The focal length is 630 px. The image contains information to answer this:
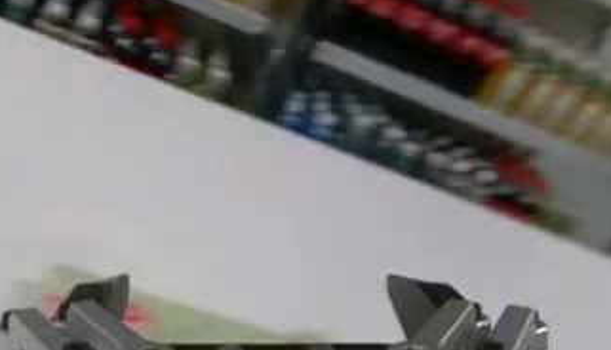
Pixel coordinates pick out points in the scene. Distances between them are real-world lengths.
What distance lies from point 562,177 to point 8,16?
1.499m

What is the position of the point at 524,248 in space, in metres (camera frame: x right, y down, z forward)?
(0.215, 0.072, 0.665)

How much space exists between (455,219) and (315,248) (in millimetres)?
224

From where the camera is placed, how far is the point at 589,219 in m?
1.757

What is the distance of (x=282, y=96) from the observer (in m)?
1.284

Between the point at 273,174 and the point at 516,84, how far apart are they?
109.7 centimetres

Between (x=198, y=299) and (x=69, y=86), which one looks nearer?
(x=198, y=299)

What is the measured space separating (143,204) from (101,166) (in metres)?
0.041

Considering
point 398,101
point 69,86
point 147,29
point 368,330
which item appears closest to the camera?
point 368,330

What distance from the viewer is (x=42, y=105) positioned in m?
0.434

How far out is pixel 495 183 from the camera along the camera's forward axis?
5.217ft

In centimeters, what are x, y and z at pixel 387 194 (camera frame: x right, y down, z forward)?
(7.4, 1.8, 60.5)

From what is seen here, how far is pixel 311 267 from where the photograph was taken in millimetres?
437

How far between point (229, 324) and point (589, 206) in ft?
5.321

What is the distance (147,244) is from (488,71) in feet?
4.081

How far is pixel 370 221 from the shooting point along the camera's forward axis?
1.775 ft

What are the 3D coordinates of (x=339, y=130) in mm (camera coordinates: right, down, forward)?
(74, -104, 1466)

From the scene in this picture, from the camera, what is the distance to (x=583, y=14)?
5.915 feet

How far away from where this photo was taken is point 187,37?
1.406 meters

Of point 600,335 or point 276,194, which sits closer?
point 276,194

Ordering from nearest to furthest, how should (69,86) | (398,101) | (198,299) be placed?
(198,299) → (69,86) → (398,101)

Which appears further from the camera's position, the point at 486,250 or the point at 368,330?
the point at 486,250

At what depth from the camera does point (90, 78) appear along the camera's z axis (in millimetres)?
505
